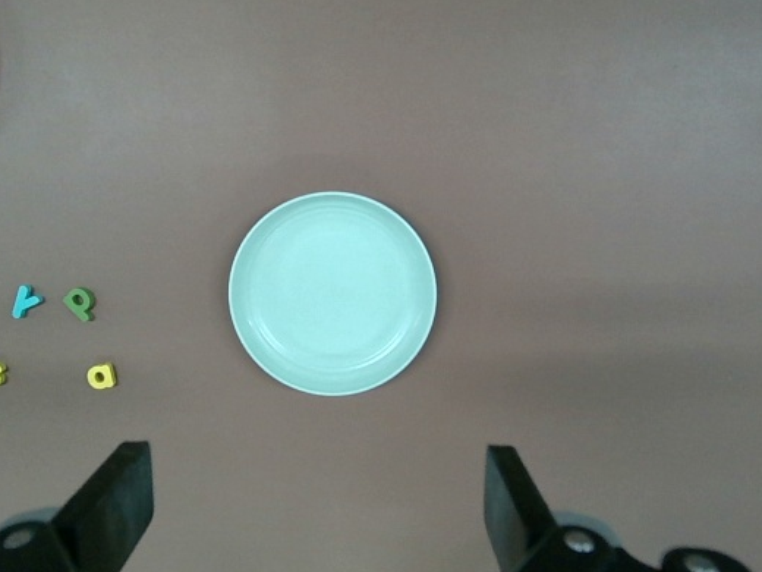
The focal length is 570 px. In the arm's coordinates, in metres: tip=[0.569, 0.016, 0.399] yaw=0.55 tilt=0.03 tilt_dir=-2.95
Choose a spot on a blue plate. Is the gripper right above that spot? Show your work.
Blue plate: pixel (333, 277)
Spot straight below the gripper: (357, 269)
Offset right in the image ≈ -0.024 m
Offset up in the image ≈ -0.009 m
Image right, in the arm's axes = (cos(yaw), sin(yaw)) = (cos(0.55), sin(0.55)) = (0.853, 0.523)
Image up, in the arm's axes = (-sin(yaw), cos(yaw)) = (-0.523, 0.853)
Move = offset right × image right + offset up × image up = -0.024 × (0.853, 0.523) + (-0.009) × (-0.523, 0.853) = (-0.016, -0.020) m
New position = tip + move = (0.569, 0.016) + (-0.016, -0.020) = (0.553, -0.004) m
Distance to move = √((-0.016)² + (-0.020)²) = 0.026 m
Lined up (within 0.02 m)? 0.026 ≥ 0.02, so no
